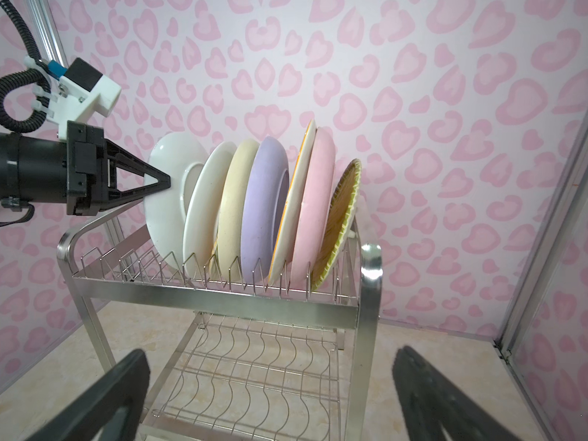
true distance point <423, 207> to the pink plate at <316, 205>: 17.5 inches
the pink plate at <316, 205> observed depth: 10.0 inches
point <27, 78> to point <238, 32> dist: 18.2 inches
